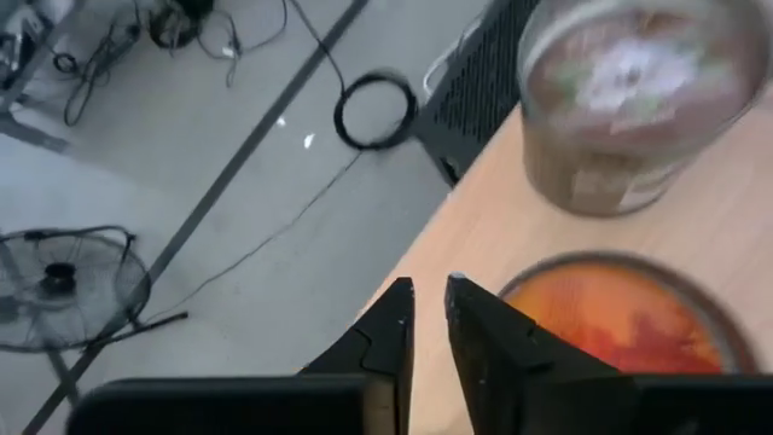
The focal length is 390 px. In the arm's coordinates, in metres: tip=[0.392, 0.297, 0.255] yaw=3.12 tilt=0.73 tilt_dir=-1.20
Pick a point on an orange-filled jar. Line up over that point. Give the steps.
Orange-filled jar: pixel (610, 315)
Where the gripper would land: (474, 317)
Error right in the picture ≈ 0.064 m
Error up in the picture ≈ -0.002 m
Picture right, in the arm's axes = (cos(yaw), sin(yaw)) = (cos(3.12), sin(3.12)) = (-1.000, 0.022)
Picture up, in the arm's axes = (-sin(yaw), cos(yaw)) = (-0.022, -1.000)
Move = error right * picture right + error up * picture up = 0.064 * (-1.000, 0.022) + (-0.002) * (-0.022, -1.000) = (-0.064, 0.003) m
New position = tip + move = (0.392, 0.297) + (-0.064, 0.003) = (0.328, 0.300) m
Distance to move = sqrt((-0.064)^2 + 0.003^2) = 0.064 m
Already lined up (within 0.02 m)? 0.064 >= 0.02, so no
